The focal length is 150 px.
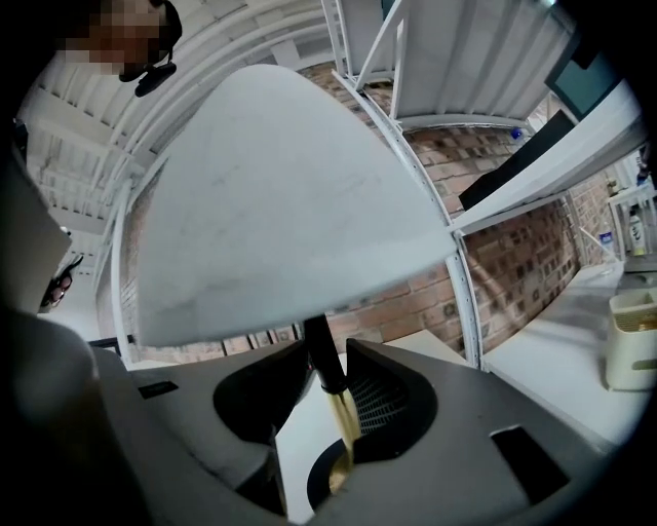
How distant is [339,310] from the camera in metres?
0.485

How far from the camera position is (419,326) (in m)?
0.432

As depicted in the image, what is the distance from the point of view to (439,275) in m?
0.431

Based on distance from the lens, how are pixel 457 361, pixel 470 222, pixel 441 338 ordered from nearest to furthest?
1. pixel 457 361
2. pixel 470 222
3. pixel 441 338

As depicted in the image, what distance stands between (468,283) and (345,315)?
386 mm

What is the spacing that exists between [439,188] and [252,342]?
2.970 ft

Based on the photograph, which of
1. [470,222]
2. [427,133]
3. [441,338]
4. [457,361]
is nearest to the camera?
[457,361]

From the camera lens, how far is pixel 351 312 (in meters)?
0.477

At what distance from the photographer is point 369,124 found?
0.518m

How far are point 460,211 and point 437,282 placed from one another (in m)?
0.266

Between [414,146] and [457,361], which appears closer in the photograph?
[457,361]

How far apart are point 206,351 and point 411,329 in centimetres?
89.8

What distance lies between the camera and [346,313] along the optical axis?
48.0 cm

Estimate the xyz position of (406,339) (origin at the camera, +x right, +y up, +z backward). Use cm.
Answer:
(23.2, -23.1, -41.1)

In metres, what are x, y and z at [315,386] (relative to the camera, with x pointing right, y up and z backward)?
(-0.032, -0.300, -0.317)

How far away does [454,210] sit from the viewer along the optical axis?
436mm

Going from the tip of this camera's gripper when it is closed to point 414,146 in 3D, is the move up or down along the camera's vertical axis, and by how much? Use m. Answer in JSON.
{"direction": "up", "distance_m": 0.507}

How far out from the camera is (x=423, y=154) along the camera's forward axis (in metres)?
0.468

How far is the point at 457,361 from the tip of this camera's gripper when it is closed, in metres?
0.328

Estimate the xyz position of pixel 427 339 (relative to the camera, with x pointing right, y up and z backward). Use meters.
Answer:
(0.273, -0.212, -0.362)

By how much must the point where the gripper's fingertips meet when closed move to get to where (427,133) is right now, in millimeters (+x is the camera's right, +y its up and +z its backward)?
(419, 596, -363)

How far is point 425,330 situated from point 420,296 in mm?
109

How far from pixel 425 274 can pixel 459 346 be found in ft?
0.938

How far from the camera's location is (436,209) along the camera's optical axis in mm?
392

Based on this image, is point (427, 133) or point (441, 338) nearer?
point (441, 338)
